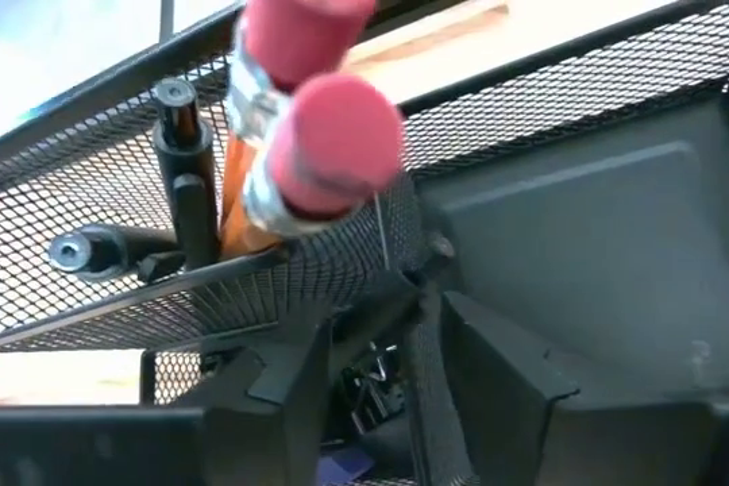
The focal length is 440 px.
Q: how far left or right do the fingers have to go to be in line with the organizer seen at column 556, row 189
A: 5.8 centimeters to the right.
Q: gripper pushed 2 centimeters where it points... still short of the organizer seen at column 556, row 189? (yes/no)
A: Yes.
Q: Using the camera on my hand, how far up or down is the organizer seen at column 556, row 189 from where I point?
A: 2.0 centimeters up.
